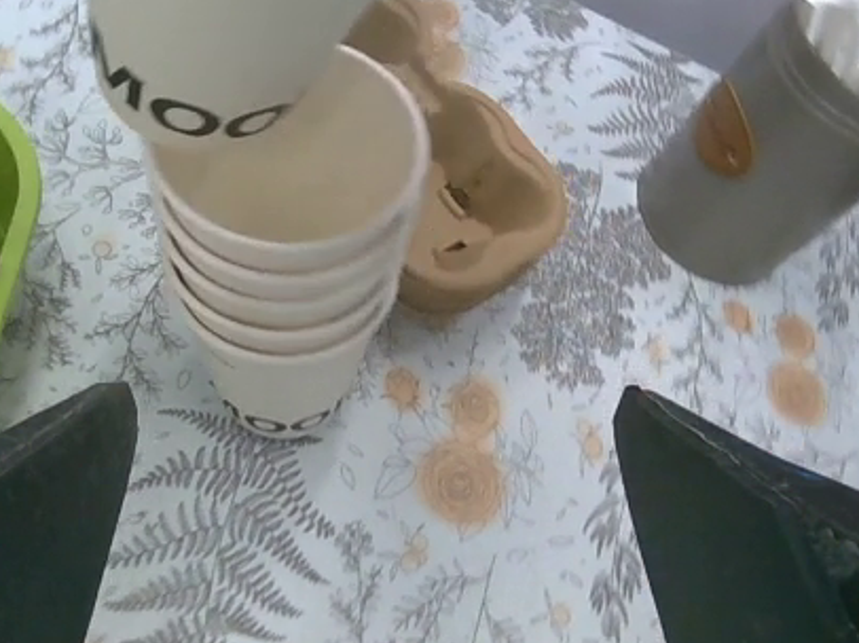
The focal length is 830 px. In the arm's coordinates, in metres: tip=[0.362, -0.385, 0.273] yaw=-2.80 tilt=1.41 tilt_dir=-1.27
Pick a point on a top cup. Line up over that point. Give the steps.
Top cup: pixel (223, 3)
Spot straight below the gripper: (246, 629)
Gap right in the image ≈ -0.037 m
Gap up in the image ≈ 0.078 m
Image right, in the arm's axes = (cos(yaw), sin(yaw)) = (cos(-2.80), sin(-2.80)) = (-0.942, -0.335)
Image up, in the arm's axes = (-sin(yaw), cos(yaw)) = (0.335, -0.942)
Move = gap right × image right + gap up × image up = -0.037 × (-0.942, -0.335) + 0.078 × (0.335, -0.942) = (0.061, -0.061) m
New position = tip + move = (0.362, -0.385) + (0.061, -0.061) = (0.423, -0.446) m
Length of the move = √(0.061² + (-0.061)²) = 0.086 m
Lined up before the move (within 0.02 m)? 0.086 ≥ 0.02, so no
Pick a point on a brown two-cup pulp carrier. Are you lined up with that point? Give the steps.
Brown two-cup pulp carrier: pixel (496, 208)
Spot straight below the gripper: (246, 629)
Gap right in the image ≈ 0.106 m
Gap up in the image ≈ 0.203 m
Image right, in the arm's axes = (cos(yaw), sin(yaw)) = (cos(-2.80), sin(-2.80)) = (-0.942, -0.335)
Image up, in the arm's axes = (-sin(yaw), cos(yaw)) = (0.335, -0.942)
Move = gap right × image right + gap up × image up = 0.106 × (-0.942, -0.335) + 0.203 × (0.335, -0.942) = (-0.032, -0.227) m
New position = tip + move = (0.362, -0.385) + (-0.032, -0.227) = (0.330, -0.612) m
Length of the move = √((-0.032)² + (-0.227)²) = 0.229 m
Lined up (within 0.02 m)? 0.229 ≥ 0.02, so no
